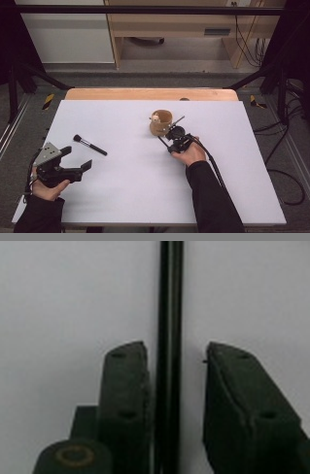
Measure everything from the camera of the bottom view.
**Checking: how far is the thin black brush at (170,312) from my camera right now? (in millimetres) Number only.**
114

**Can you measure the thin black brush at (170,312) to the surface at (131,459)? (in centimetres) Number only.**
5.0

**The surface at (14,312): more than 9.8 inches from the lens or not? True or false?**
False

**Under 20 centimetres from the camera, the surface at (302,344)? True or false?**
True

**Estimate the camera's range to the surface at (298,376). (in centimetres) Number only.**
11.5

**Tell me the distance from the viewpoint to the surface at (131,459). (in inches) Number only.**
2.8

